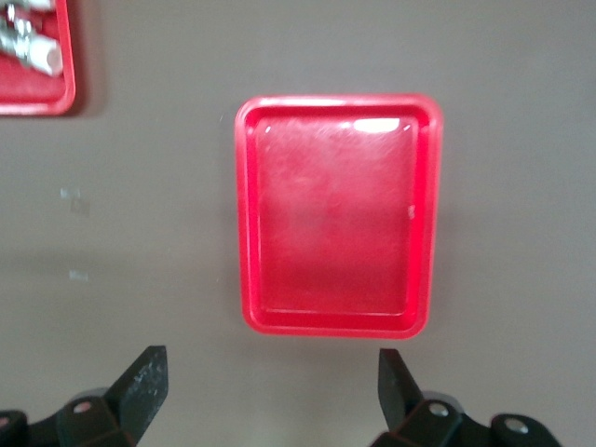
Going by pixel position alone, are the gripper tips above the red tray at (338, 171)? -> No.
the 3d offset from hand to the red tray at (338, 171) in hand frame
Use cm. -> 6.7 cm right, 9.4 cm up and 35.1 cm forward.
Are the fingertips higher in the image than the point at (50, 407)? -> Yes.
